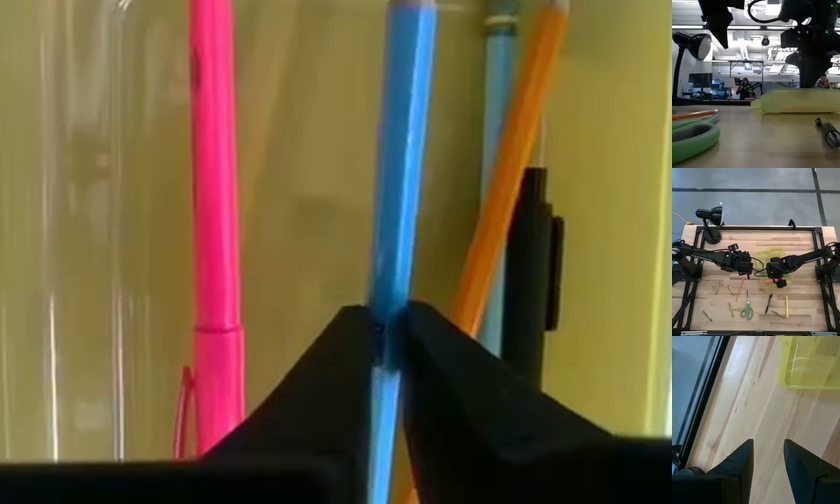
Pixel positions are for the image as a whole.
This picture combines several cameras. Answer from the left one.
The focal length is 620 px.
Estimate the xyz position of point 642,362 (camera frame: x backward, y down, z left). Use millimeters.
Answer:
(-170, 30, -83)

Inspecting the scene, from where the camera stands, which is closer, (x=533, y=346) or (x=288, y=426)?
(x=288, y=426)

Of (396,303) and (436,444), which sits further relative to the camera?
(396,303)

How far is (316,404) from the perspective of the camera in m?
0.069

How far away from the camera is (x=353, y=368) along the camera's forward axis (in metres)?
0.079

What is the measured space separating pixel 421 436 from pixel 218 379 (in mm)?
69

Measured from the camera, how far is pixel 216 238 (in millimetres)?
138

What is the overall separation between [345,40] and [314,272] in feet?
0.190

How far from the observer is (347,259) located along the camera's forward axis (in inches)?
6.13

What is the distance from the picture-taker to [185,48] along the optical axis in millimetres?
144

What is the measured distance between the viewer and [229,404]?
0.467ft

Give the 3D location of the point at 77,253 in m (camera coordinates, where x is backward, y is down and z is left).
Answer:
(-0.147, 0.000, 0.062)

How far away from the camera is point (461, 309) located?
151mm

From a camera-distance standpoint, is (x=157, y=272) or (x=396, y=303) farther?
(x=157, y=272)

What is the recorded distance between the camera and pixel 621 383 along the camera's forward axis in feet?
0.553

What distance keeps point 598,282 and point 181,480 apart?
150 mm

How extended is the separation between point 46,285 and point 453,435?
115mm

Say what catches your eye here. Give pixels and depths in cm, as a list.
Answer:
- orange pencil [511, 185]: 14.8 cm
- pink marker [212, 204]: 13.7 cm
- blue pencil [398, 128]: 9.6 cm
